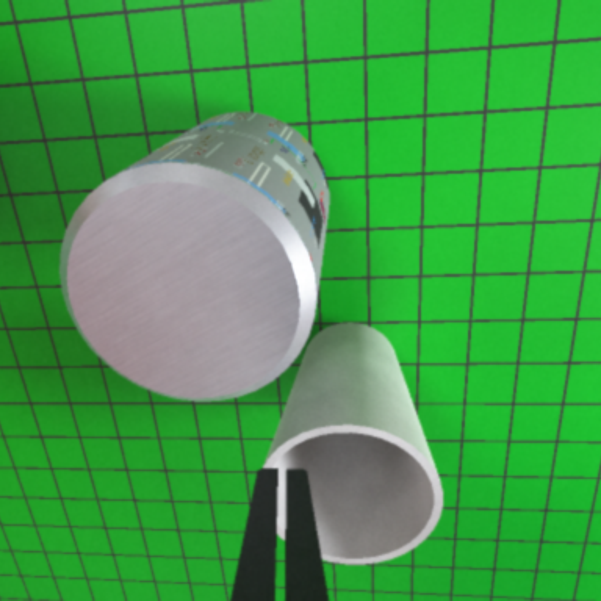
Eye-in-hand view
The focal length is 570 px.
Checking the can @ <202, 259> against the cup @ <349, 468>, the one nearer my gripper is the can.
Checking the spot at pixel <567, 233> against the spot at pixel <326, 382>, the one nearer my gripper is the spot at pixel <326, 382>.
